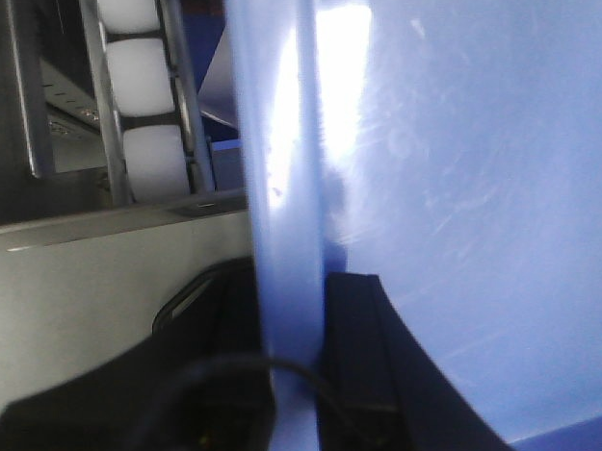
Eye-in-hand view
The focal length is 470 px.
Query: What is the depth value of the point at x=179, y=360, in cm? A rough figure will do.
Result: Approx. 8 cm.
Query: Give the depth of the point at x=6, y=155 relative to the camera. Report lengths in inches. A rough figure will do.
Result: Approx. 8 in.
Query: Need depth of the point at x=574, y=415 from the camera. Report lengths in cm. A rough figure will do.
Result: Approx. 20 cm.
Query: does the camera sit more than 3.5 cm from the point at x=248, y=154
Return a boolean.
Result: True
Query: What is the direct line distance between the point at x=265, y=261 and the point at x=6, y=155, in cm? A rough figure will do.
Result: Approx. 17 cm.
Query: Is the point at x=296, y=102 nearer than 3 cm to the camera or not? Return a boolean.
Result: False
